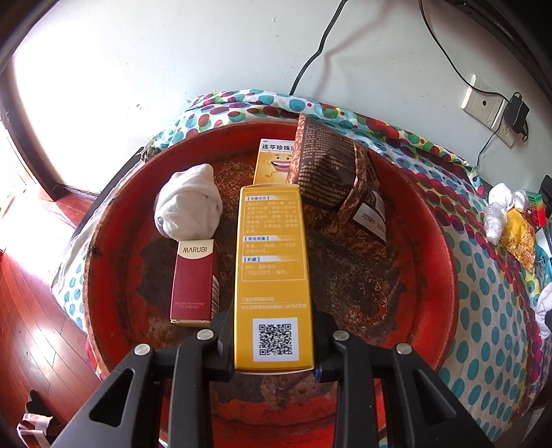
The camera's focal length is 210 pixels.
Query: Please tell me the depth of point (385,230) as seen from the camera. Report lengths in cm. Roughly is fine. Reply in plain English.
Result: Looking through the camera, point (385,230) is about 16 centimetres away.
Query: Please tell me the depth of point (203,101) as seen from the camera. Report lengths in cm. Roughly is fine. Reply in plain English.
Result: Looking through the camera, point (203,101) is about 31 centimetres away.
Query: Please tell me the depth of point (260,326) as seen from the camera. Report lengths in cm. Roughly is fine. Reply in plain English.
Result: Looking through the camera, point (260,326) is about 8 centimetres away.
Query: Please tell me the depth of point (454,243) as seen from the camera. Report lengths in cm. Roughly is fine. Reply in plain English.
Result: Looking through the camera, point (454,243) is about 20 centimetres away.
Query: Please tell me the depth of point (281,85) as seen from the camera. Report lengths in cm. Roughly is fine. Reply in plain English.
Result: Looking through the camera, point (281,85) is about 32 centimetres away.
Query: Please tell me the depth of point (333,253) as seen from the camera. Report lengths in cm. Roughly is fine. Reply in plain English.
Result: Looking through the camera, point (333,253) is about 18 centimetres away.
